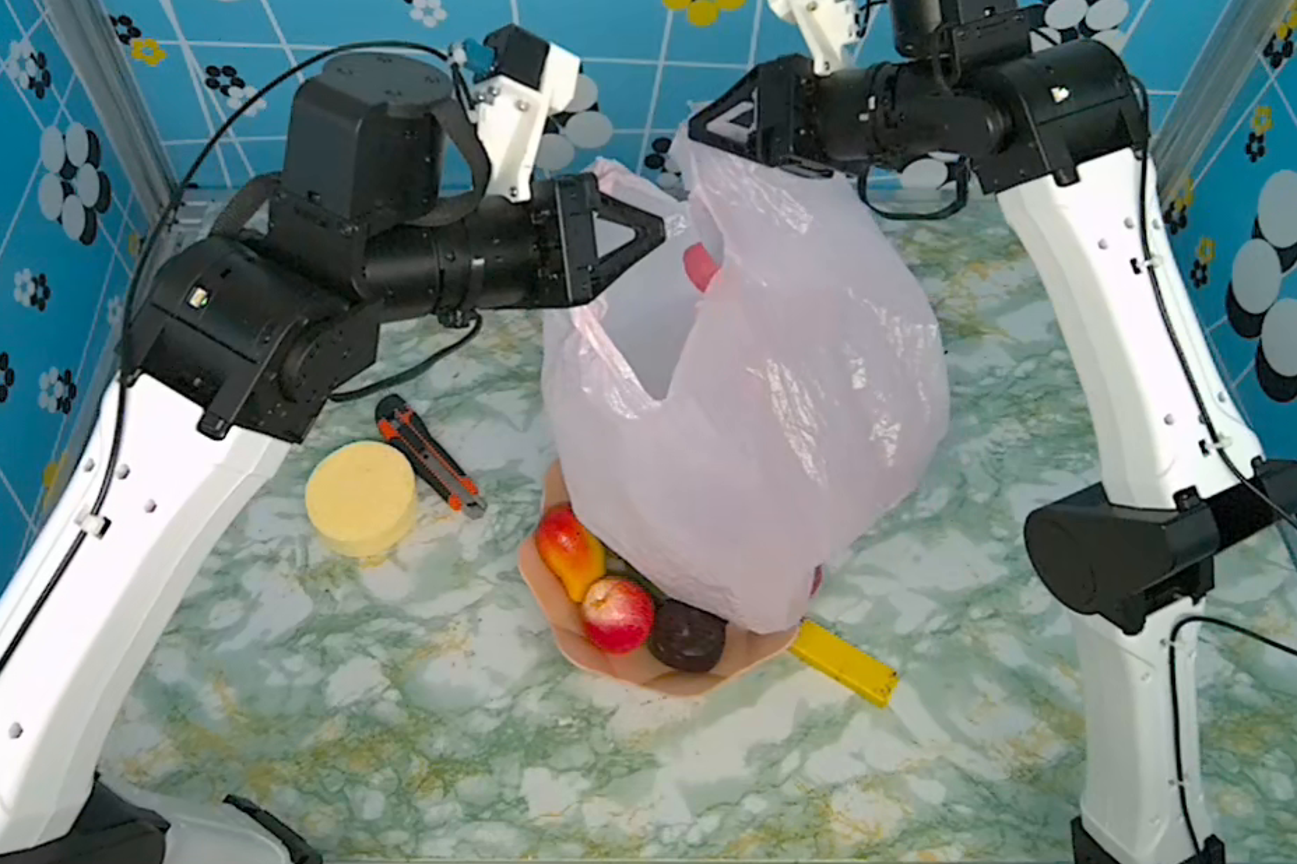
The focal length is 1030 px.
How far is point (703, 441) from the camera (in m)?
0.601
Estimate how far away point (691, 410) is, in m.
0.604
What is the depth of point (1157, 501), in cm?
51.6
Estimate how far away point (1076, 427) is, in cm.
102.8
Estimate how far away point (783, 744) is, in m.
0.839
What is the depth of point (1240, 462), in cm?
51.5
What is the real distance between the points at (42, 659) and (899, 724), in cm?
68.9
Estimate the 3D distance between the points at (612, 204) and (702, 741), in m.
0.505
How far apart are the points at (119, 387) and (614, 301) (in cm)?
26.0
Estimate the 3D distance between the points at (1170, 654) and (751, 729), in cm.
36.2
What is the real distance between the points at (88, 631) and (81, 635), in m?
0.003
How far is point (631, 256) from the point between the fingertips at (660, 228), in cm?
3.2
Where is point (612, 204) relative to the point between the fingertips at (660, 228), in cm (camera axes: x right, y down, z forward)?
-2.8, -1.1, -3.2
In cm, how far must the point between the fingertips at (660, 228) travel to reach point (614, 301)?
5.5
